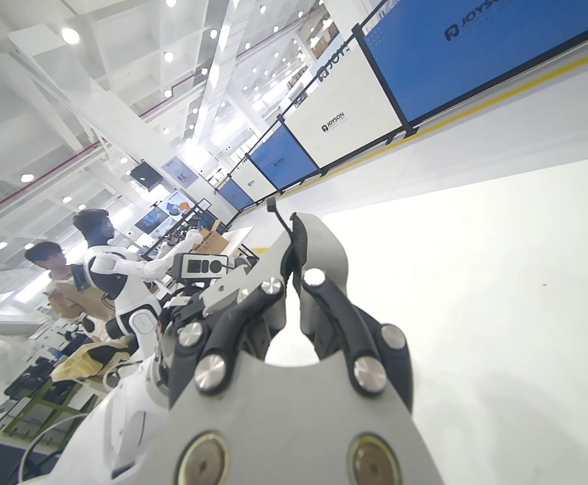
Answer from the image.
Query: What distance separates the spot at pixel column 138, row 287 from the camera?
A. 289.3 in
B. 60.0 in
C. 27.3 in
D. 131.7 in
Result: B
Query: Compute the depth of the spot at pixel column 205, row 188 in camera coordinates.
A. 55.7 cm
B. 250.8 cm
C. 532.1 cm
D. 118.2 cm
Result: C
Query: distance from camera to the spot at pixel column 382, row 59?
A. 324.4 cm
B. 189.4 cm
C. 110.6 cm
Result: B
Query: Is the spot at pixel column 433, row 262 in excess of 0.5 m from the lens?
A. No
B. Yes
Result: A
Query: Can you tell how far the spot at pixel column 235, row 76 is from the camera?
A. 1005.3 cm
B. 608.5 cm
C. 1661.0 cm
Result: B
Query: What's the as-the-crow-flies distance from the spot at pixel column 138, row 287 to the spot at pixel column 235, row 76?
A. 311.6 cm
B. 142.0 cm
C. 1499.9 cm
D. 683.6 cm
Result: D
